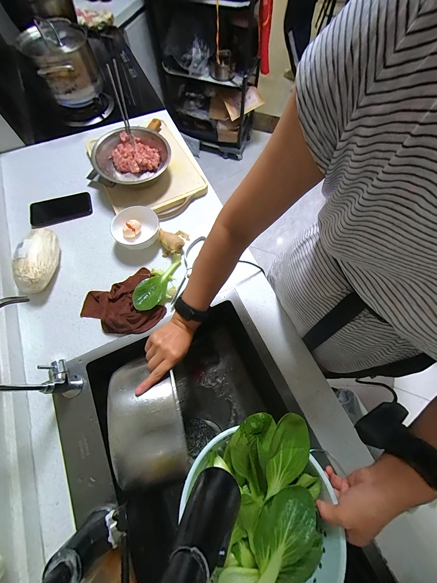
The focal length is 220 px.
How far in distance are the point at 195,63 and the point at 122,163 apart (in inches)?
52.57

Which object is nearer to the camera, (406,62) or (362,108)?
(406,62)

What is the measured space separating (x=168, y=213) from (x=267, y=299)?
36.8 cm

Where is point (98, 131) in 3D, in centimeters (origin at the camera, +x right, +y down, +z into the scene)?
(-43.9, -58.5, 81.4)

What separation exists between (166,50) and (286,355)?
200.8cm

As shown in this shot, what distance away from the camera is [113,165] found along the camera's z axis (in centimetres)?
67.6

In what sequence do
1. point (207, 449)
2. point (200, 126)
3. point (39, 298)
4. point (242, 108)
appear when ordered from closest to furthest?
1. point (207, 449)
2. point (39, 298)
3. point (242, 108)
4. point (200, 126)

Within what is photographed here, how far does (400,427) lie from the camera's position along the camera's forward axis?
300 millimetres

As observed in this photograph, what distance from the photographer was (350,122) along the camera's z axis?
0.637 feet

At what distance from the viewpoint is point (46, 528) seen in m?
0.393

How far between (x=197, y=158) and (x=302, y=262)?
73.74 inches

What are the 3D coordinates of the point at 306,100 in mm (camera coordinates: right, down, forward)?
(82, -177, 206)

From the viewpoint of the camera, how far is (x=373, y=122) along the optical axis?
18.4 cm

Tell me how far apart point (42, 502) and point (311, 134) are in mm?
708

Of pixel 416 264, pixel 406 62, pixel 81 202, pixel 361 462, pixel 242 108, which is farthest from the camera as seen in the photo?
pixel 242 108

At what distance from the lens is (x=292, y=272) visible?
0.450 metres

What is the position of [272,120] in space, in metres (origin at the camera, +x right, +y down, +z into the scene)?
(0.549, -1.755, 2.283)

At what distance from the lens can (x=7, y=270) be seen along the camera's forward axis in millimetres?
564

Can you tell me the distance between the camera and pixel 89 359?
49.0 centimetres

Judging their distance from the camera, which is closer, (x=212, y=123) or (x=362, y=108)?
(x=362, y=108)

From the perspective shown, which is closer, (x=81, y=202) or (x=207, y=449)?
(x=207, y=449)

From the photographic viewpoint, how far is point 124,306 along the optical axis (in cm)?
52.3

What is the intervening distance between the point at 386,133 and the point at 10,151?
1124 millimetres
